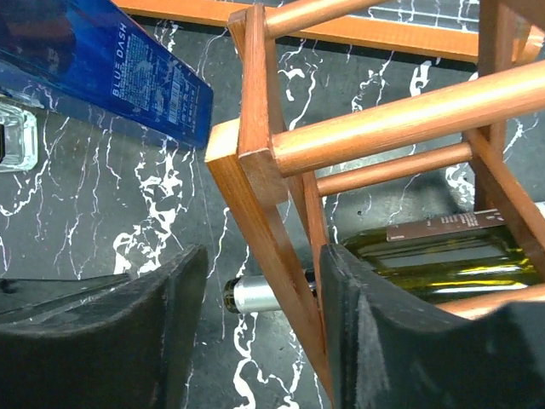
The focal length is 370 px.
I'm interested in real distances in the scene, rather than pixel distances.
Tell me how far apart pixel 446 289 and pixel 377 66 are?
0.200 meters

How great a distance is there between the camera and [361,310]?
0.080 metres

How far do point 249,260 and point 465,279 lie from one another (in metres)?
0.186

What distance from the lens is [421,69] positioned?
1.016ft

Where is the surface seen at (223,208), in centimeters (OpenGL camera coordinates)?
(-4.5, -0.4, -34.5)

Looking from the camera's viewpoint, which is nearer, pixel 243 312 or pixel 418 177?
pixel 243 312

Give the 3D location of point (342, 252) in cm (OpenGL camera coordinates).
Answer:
(2.5, -1.7, -12.8)

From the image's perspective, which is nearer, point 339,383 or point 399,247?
point 339,383

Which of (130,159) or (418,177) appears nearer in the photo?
(418,177)

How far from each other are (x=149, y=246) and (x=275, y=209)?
0.272 metres

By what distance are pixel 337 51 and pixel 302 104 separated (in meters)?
0.055

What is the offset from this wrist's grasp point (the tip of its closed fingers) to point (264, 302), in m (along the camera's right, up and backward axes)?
(-0.002, -0.053, -0.123)

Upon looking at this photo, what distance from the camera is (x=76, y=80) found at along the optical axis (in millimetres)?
188

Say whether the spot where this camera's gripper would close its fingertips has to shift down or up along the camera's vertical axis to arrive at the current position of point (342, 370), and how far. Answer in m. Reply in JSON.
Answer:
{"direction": "down", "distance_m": 0.022}

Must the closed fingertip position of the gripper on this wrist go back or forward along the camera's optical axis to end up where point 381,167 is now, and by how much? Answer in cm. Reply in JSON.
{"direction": "forward", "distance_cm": 7.9}

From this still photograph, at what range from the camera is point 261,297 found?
0.893ft

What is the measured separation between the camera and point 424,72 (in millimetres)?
309

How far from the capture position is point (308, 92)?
12.99 inches

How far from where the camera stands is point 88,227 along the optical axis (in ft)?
1.229

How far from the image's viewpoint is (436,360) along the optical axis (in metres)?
0.045

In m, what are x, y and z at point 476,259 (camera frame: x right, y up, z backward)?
(0.116, -0.031, -0.205)

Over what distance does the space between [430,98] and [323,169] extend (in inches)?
9.07

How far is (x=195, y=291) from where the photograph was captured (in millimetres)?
122

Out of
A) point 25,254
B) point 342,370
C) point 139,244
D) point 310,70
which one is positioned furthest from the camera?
point 25,254

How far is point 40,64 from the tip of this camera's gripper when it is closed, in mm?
130

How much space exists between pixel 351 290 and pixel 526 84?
68 millimetres

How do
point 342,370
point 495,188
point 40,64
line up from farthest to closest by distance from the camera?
point 495,188 > point 40,64 > point 342,370
